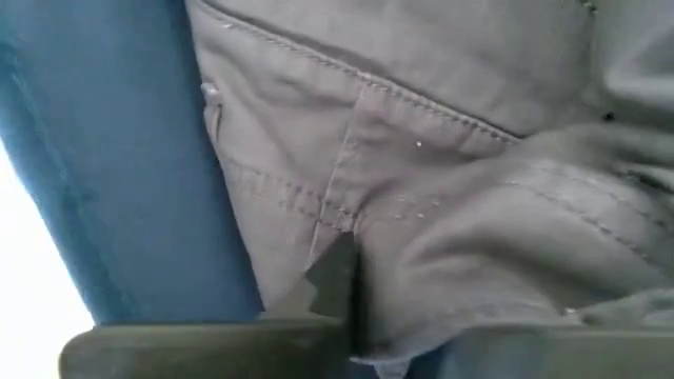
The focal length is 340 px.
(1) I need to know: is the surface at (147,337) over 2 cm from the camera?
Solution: Yep.
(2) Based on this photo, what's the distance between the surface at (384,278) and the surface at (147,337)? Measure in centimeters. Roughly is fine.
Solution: ~6 cm.
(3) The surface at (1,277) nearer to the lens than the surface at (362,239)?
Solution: Nope.
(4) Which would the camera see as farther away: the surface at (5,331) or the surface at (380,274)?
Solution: The surface at (5,331).
